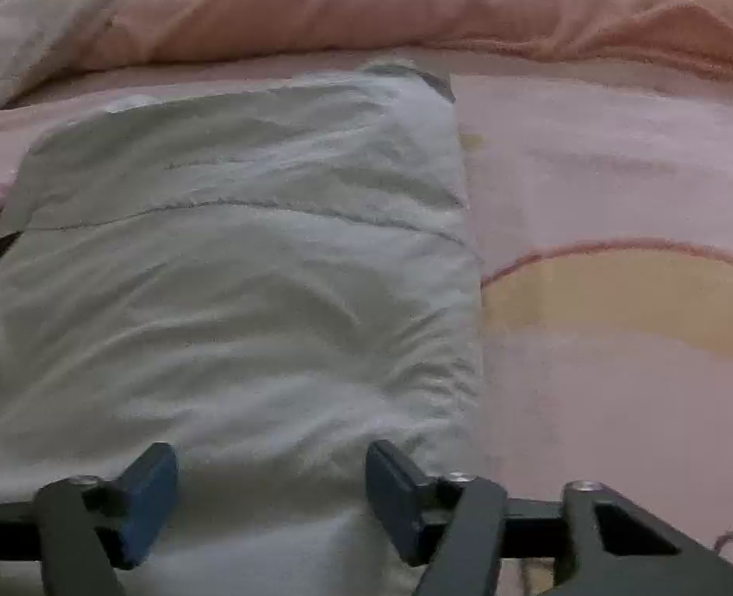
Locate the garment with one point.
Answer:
[236, 280]

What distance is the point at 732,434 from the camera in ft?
0.70

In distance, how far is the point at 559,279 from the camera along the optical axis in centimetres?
29.2

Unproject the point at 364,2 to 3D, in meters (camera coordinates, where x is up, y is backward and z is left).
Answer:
(0.359, -0.645, -0.010)

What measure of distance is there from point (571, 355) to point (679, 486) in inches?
3.08

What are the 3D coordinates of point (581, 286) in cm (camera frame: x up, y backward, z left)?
(0.7, -28.8, -11.3)

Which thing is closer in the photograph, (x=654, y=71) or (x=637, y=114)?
(x=637, y=114)

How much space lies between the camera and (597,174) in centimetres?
37.5

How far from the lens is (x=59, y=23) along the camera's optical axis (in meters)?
0.63

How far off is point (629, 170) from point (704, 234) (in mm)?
79

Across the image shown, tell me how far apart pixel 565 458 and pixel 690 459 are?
0.06 meters

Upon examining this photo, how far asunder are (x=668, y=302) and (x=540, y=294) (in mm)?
75

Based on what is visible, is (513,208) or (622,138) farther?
(622,138)

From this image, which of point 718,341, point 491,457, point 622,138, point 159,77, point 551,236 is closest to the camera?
point 491,457

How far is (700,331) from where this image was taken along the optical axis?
263 mm

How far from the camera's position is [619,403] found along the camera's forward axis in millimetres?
229

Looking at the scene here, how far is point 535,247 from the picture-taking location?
0.31 metres

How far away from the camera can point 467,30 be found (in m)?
0.68
